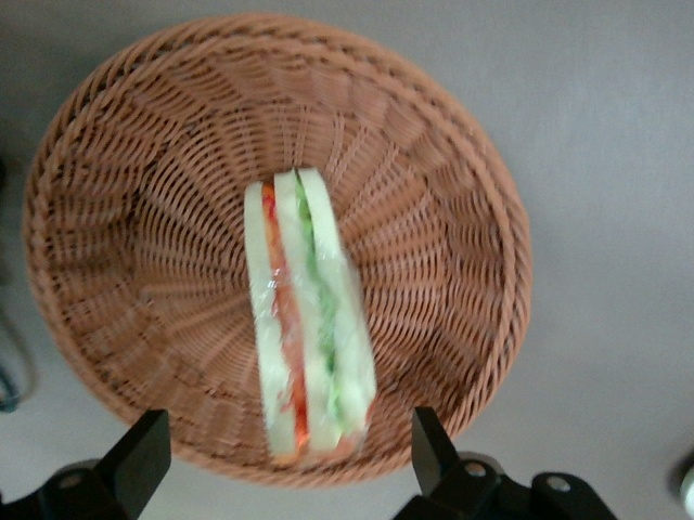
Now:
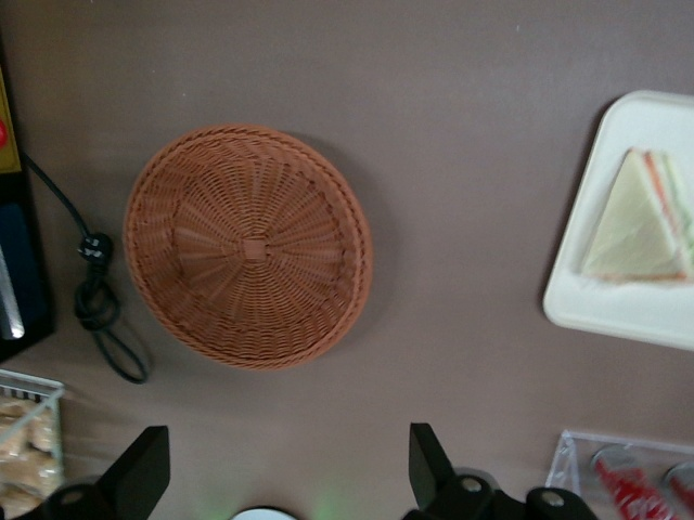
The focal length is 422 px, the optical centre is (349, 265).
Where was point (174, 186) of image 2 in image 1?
[168, 114]
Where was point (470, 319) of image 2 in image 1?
[566, 468]
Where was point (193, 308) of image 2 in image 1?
[136, 337]
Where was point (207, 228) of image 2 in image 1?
[208, 211]
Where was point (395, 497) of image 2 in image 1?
out of view
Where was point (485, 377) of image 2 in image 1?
out of view
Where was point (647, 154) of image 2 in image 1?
out of view
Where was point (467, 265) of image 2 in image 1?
[605, 402]
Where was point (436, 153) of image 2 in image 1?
[660, 227]
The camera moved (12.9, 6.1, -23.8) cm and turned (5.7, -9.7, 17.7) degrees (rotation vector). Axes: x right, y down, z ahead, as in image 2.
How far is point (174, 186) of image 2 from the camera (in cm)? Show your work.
In image 1: (168, 114)
Lens distortion: small
With the camera's turn undone = (168, 114) rotated by (-5.7, 9.7, -17.7) degrees = (222, 213)
Shift in x = 222 - 174 = 48 px
Pixels from centre = 222 - 349 = -127 px
Depth = (focal length * move right - pixels from centre * move ahead) / shift = (422 * 12.9 - (-127) * (-23.8)) / 48 = (5443.8 - 3022.6) / 48 = 2421.2 / 48 = 50.4 cm
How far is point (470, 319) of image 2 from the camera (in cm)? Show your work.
In image 1: (566, 468)
Lens distortion: small
With the camera's turn undone = (566, 468) rotated by (-5.7, 9.7, -17.7) degrees = (751, 449)
Shift in x = 751 - 470 = 281 px
Pixels from centre = 751 - 349 = 402 px
Depth = (focal length * move right - pixels from centre * move ahead) / shift = (422 * 12.9 - 402 * (-23.8)) / 281 = (5443.8 - (-9567.6)) / 281 = 15011.4 / 281 = 53.4 cm
